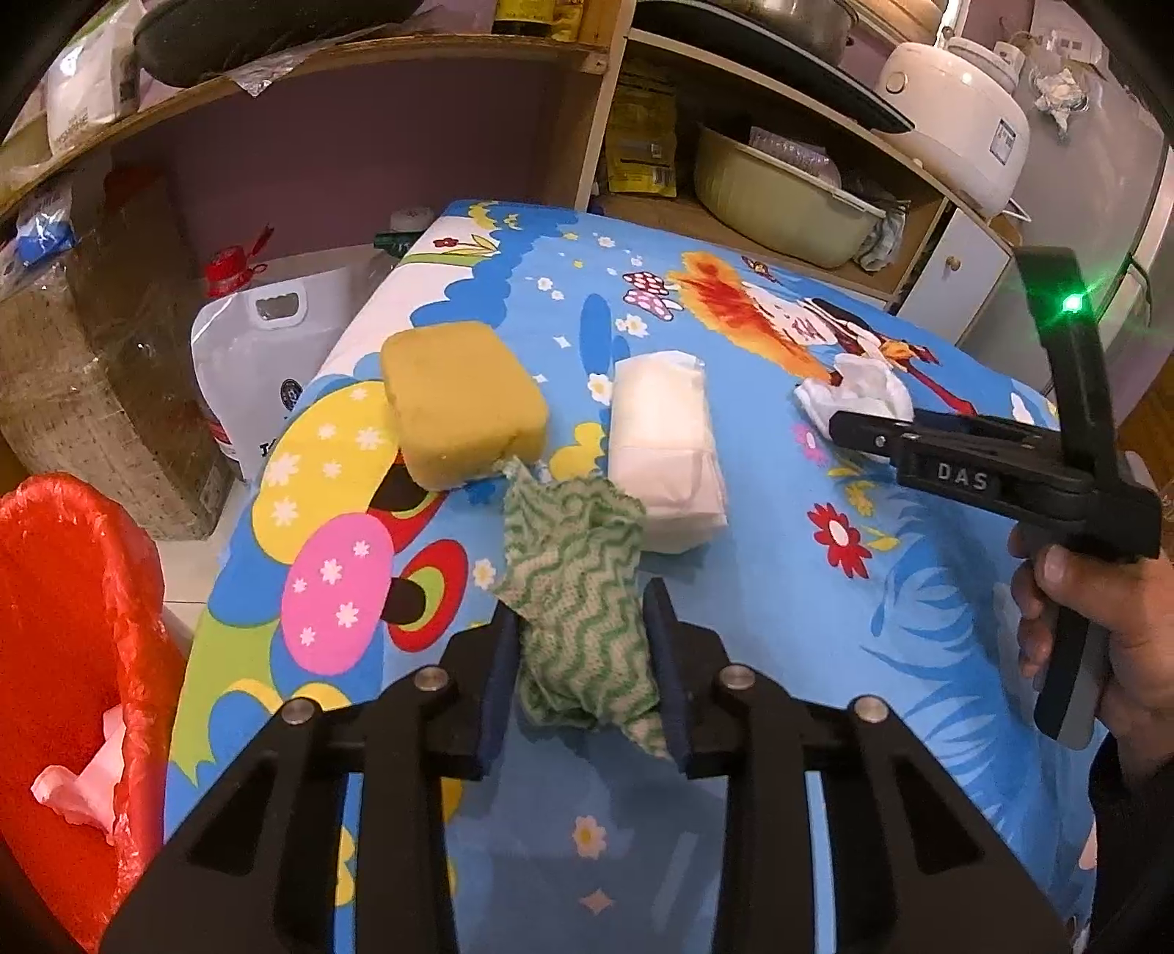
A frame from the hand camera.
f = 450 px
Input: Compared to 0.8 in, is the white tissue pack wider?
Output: yes
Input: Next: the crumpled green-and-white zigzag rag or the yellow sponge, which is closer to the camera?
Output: crumpled green-and-white zigzag rag
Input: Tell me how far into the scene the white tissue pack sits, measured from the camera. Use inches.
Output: 6.2
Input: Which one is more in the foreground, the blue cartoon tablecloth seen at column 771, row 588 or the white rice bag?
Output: blue cartoon tablecloth
